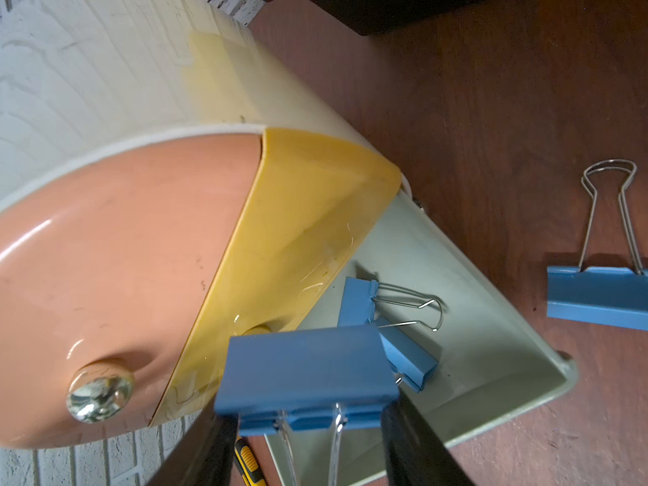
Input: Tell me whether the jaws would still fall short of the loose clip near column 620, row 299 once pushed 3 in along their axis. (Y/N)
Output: N.
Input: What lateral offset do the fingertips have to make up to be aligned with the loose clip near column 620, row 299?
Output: 6.2 in to the right.
